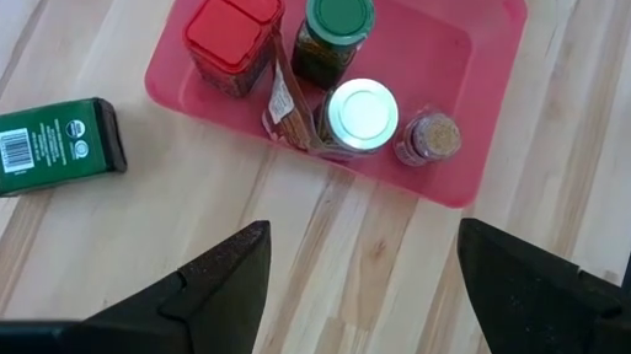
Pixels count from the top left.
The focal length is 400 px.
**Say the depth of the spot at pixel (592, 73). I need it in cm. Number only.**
39.1

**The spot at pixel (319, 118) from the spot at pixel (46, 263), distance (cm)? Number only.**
24.2

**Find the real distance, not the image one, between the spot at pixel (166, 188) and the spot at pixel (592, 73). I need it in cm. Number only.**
42.6

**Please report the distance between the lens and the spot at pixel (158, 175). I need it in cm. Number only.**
33.1

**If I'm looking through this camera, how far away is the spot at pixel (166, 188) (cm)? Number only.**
33.1

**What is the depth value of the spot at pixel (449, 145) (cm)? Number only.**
30.4

